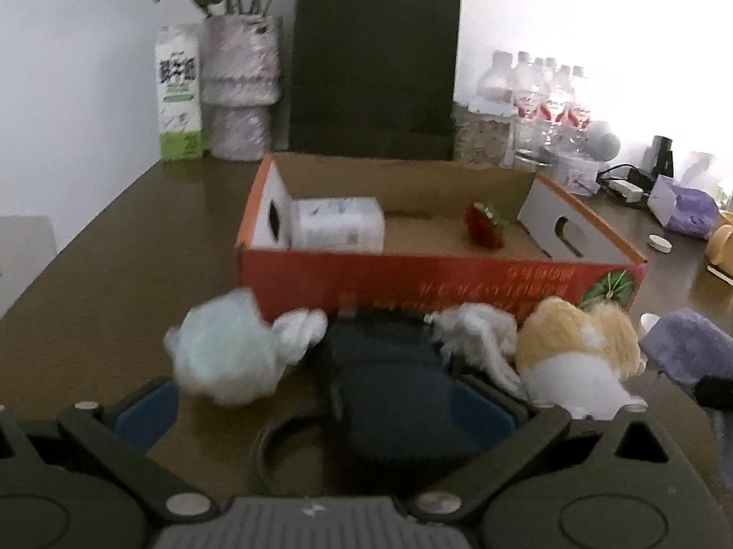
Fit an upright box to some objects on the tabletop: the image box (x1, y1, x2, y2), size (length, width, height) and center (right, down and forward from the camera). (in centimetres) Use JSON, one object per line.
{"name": "crumpled plastic bag", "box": [164, 288, 327, 406], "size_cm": [9.6, 4.8, 6.0], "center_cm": [-6.2, 5.0, 23.6]}

